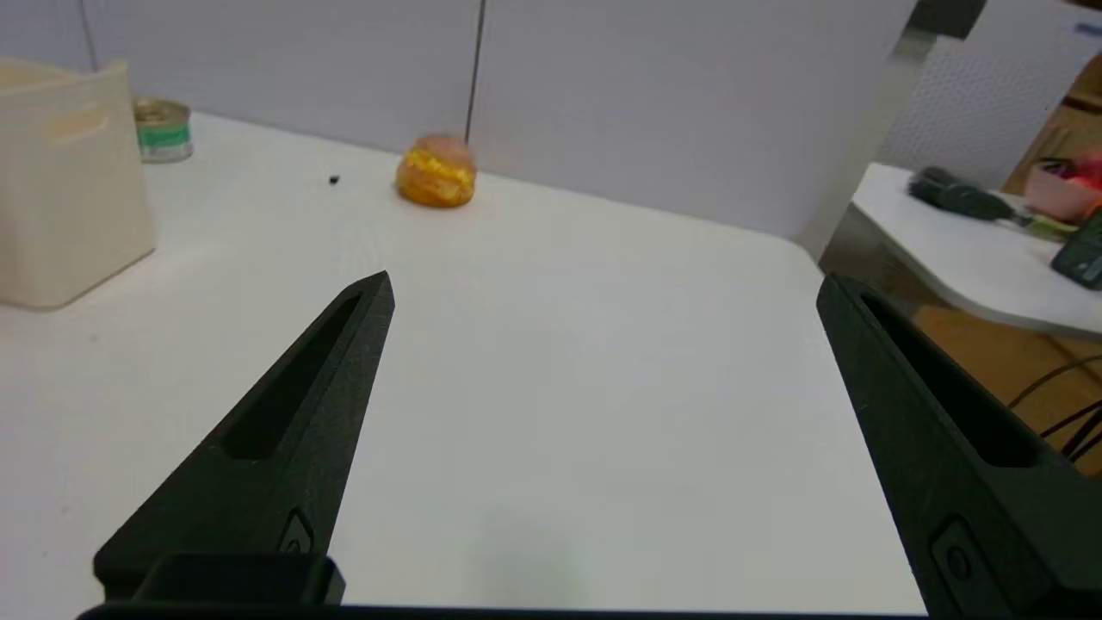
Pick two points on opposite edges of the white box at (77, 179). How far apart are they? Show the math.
Physical size ~ 12.8 cm
Endpoints: (77, 72), (77, 298)
Apparent size = 298 - 72 = 226 px
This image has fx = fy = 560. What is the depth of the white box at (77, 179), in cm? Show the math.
Depth = focal length * physical size / apparent size = 560 * 12.8 / 226 = 31.7 cm
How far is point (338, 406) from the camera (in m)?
0.089
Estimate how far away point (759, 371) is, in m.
0.415
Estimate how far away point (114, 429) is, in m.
0.264
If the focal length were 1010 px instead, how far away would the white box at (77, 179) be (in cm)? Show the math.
Depth = focal length * physical size / apparent size = 1010 * 12.8 / 226 = 57.2 cm
